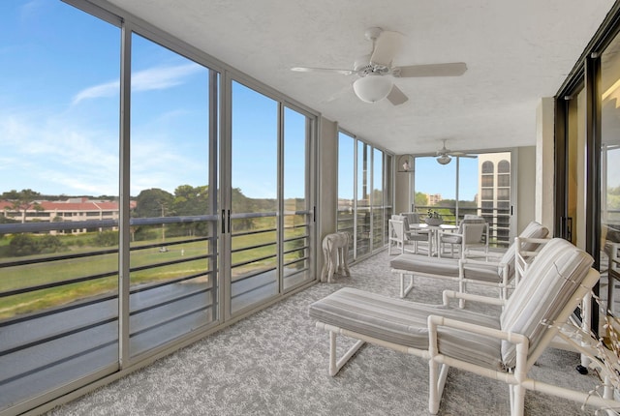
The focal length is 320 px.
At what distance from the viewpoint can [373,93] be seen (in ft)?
7.29

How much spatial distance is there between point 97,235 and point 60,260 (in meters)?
0.23

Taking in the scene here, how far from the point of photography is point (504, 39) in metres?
2.36

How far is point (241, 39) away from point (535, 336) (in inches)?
101

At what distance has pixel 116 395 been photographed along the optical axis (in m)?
1.87

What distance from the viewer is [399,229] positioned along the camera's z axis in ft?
19.1

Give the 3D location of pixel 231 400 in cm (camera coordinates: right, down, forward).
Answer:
(-45, 110, 182)

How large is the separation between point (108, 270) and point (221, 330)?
3.65 feet

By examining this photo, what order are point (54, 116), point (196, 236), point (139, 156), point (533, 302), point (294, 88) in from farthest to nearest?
point (294, 88), point (196, 236), point (139, 156), point (54, 116), point (533, 302)

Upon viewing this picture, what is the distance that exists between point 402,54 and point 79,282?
2829 mm

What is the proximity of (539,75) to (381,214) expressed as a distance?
446 centimetres

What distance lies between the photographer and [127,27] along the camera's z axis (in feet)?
6.88

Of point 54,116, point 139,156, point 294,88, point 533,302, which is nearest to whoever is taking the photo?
point 533,302

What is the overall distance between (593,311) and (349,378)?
2.02 metres

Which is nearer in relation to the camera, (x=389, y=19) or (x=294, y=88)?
(x=389, y=19)

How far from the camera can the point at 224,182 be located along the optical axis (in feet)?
9.27

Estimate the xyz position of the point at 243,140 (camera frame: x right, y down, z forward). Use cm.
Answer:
(-65, -66, 312)

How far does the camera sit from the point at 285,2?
1951 mm

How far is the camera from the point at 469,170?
7676mm

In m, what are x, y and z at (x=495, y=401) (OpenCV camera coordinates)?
(1.05, 1.10, 1.81)

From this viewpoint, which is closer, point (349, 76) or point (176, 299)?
point (176, 299)

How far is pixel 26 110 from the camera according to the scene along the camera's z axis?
172 cm

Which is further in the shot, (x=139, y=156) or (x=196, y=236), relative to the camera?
(x=196, y=236)
